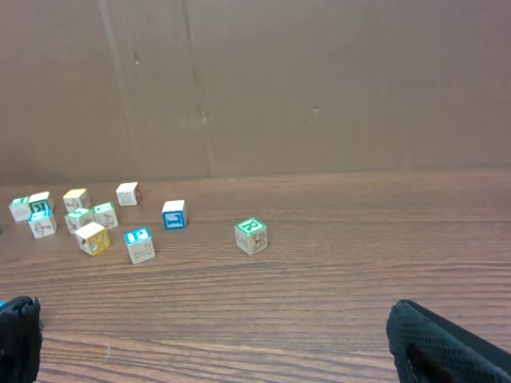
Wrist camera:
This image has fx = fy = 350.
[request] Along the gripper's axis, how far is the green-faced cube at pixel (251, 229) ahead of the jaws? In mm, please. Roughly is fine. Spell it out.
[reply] Two hundred ninety-one millimetres.
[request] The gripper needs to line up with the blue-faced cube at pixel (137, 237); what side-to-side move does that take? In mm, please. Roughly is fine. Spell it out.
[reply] One hundred ten millimetres to the left.
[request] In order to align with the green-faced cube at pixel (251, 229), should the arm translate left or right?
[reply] Right.
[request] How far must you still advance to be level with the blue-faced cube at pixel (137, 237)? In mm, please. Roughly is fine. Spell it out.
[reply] Two hundred ninety-seven millimetres.
